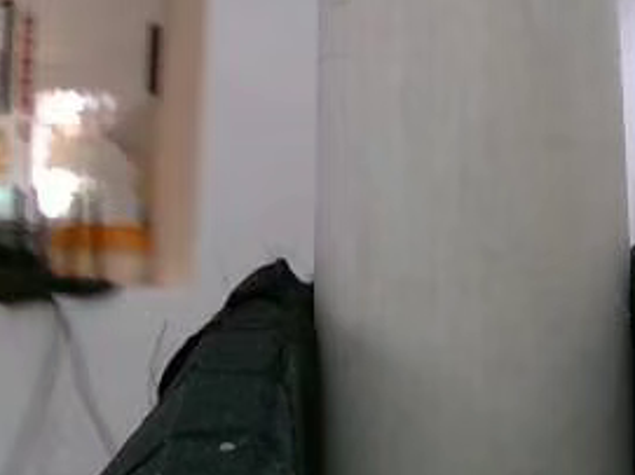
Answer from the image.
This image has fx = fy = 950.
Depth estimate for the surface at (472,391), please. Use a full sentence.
The estimated depth of the surface at (472,391) from the camera is 0.083m.
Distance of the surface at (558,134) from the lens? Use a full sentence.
The distance between the lens and the surface at (558,134) is 0.083m.
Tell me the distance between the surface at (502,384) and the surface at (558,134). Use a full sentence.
From the surface at (502,384) to the surface at (558,134) it is 0.023m.
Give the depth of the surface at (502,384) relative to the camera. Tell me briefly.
The depth at the surface at (502,384) is 0.083m.
